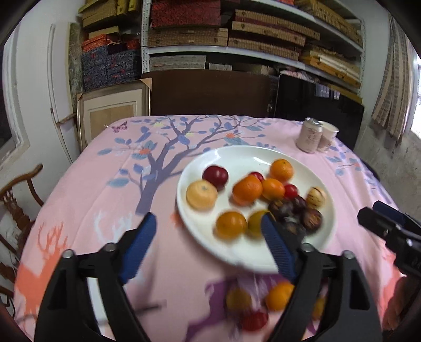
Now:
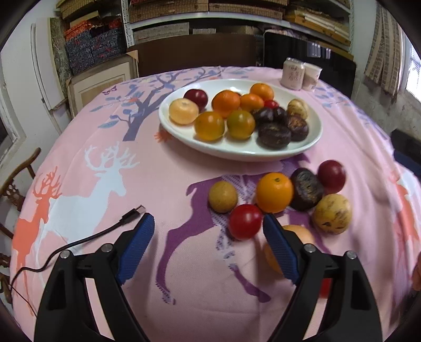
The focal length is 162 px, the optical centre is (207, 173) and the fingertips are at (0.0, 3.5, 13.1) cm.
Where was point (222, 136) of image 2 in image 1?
[241, 230]
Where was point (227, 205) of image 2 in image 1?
[241, 303]
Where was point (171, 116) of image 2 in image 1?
[188, 198]
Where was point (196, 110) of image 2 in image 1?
[215, 193]
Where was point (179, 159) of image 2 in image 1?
[196, 253]
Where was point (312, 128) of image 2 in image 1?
[327, 220]
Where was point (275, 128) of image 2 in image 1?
[292, 224]
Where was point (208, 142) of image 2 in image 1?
[227, 241]
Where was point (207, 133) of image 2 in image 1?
[228, 234]
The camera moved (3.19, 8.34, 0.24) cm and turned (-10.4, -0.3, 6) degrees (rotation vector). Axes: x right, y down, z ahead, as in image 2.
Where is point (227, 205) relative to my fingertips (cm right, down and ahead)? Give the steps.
Same point in image 1: (241, 303)
Lens distortion: too large to triangulate
Estimated depth ≈ 13.8 cm
Right of the camera = (x − centre x) × depth ÷ focal length = (227 − 207) × 13.8 ÷ 162 = 1.7 cm
Down from the camera = (y − centre y) × depth ÷ focal length = (205 − 173) × 13.8 ÷ 162 = 2.7 cm
Offset = (right, down, depth) − fingertips = (1.7, 2.7, 13.8) − (0.0, 3.5, 13.1) = (1.7, -0.8, 0.7) cm
Between the fingers? maybe
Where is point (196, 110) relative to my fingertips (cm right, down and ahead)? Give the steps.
Same point in image 1: (215, 193)
Lens distortion: too large to triangulate
Estimated depth ≈ 22.5 cm
Right of the camera ≈ -1.7 cm
Down from the camera ≈ -9.3 cm
Offset = (right, down, depth) − fingertips = (-1.7, -9.3, 22.5) − (0.0, 3.5, 13.1) = (-1.7, -12.8, 9.4) cm
Between the fingers? no
